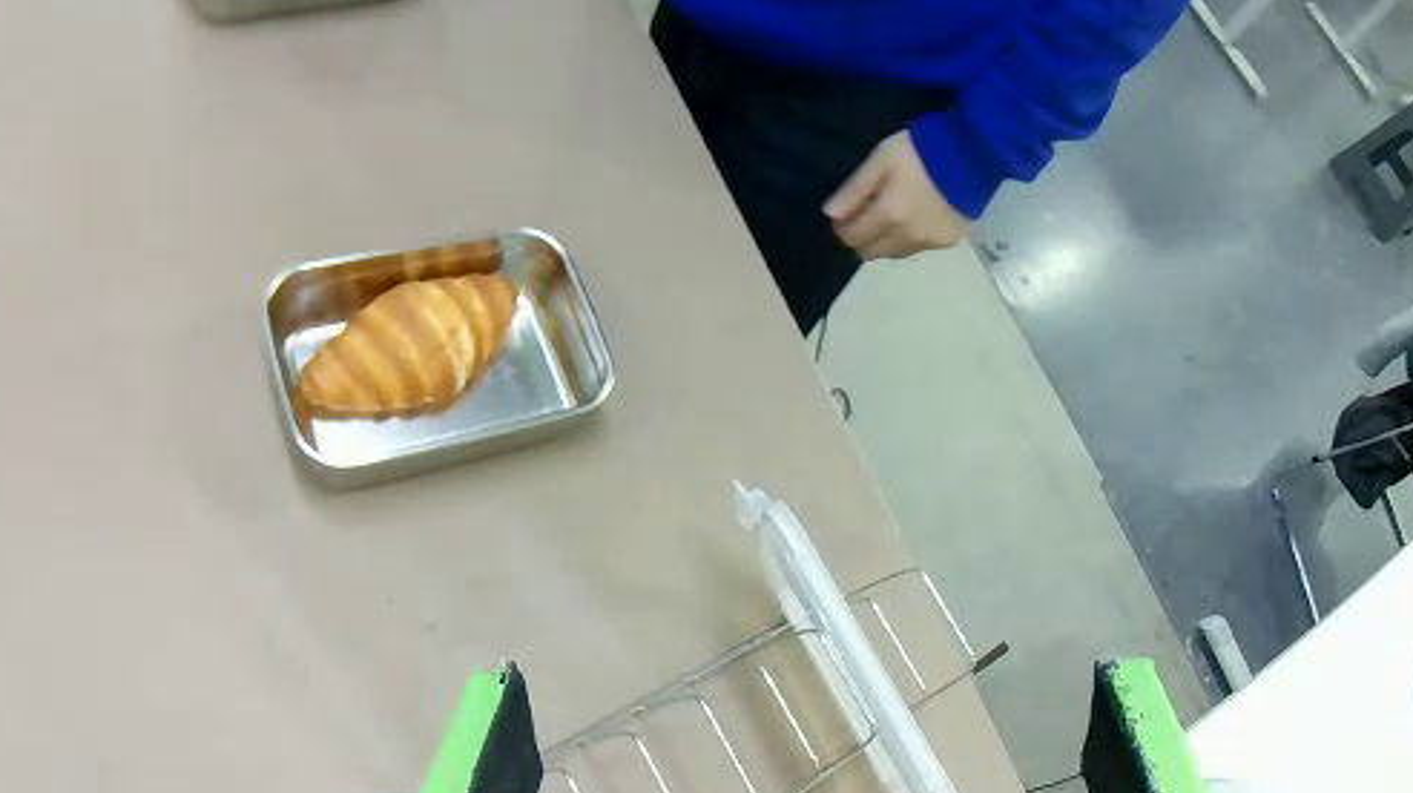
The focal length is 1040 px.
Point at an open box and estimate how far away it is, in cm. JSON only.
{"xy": [555, 386], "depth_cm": 63.6}
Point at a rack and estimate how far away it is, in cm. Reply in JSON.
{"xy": [742, 759], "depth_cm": 56.3}
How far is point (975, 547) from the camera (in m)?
1.778
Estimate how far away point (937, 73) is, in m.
0.724
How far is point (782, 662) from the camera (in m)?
0.600
